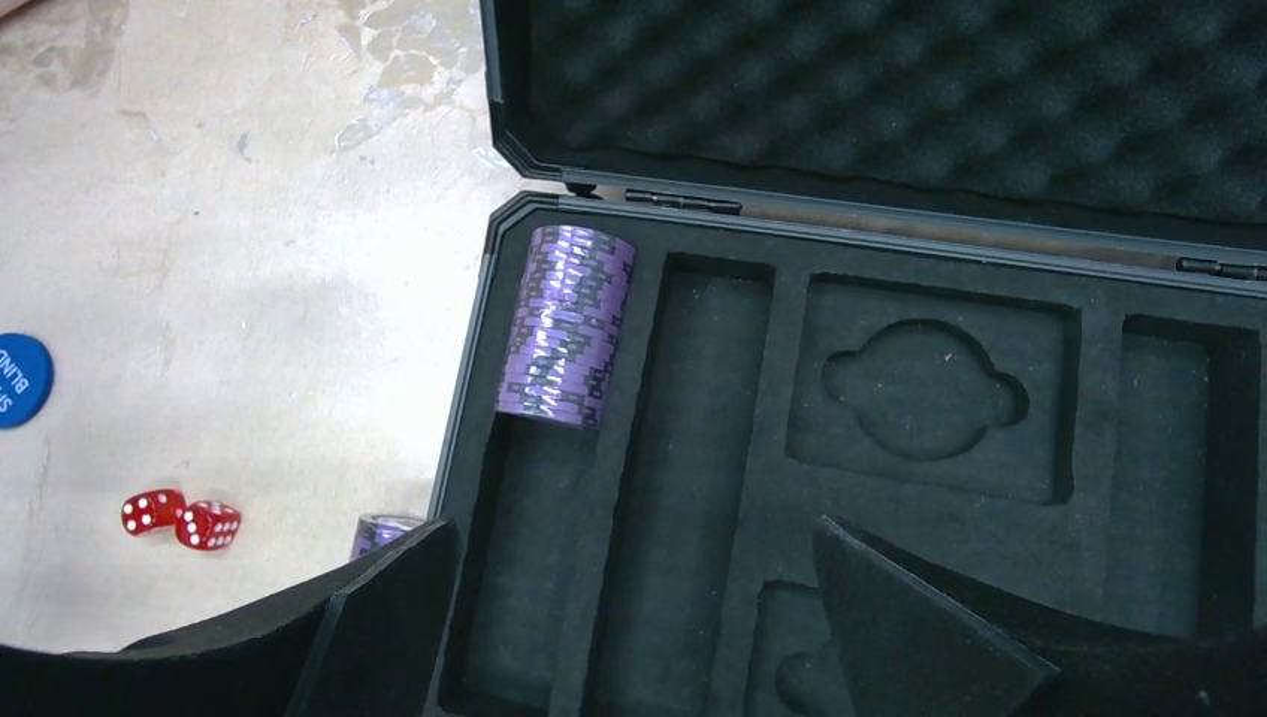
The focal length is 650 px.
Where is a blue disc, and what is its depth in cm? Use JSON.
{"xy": [24, 354], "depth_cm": 32.6}
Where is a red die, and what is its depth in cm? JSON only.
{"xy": [208, 522], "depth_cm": 28.4}
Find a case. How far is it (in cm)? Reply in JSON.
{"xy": [909, 377], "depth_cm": 23.9}
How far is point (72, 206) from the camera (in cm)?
34.0
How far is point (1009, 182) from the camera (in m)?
0.224
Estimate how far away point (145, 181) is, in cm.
33.6
